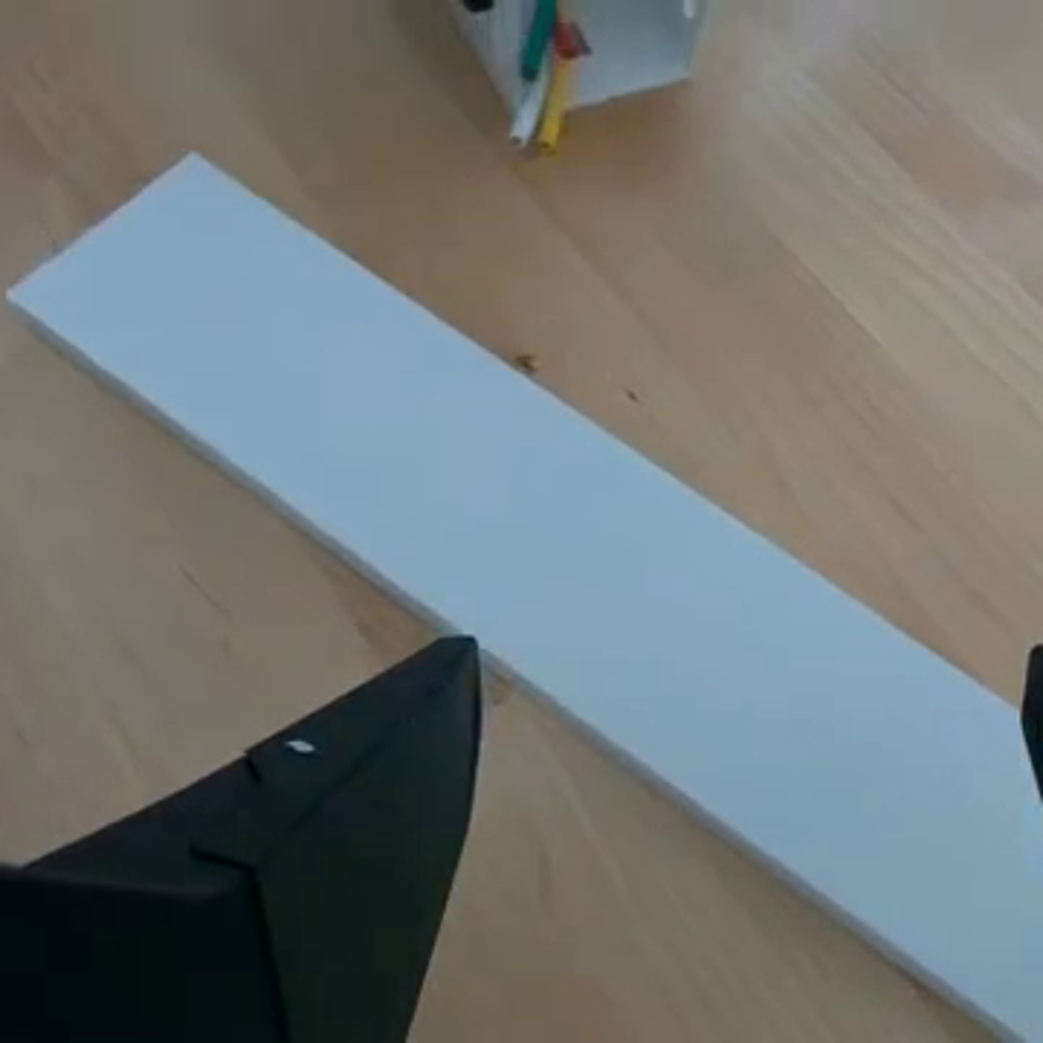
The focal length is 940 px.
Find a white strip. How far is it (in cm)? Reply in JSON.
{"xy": [818, 734], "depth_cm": 18.0}
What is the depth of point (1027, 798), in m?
0.178
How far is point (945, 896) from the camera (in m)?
0.169
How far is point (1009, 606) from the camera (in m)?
0.196
